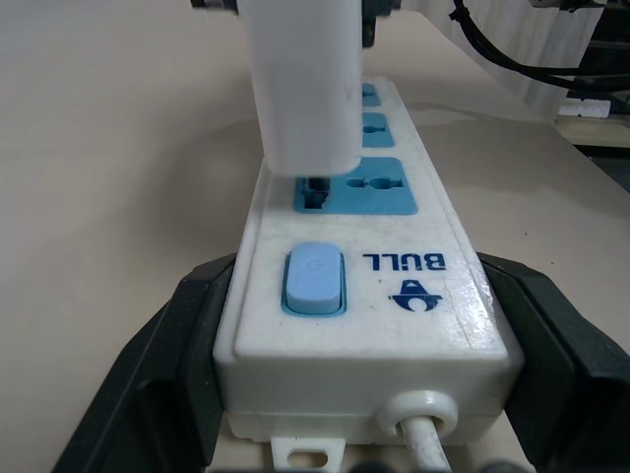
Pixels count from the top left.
I need the width of the switch at (x=315, y=278). In millimetres, please. Number only. -> 11
Estimate the camera's range to the charger at (x=300, y=89). In millimetres, please. Number only. -> 67
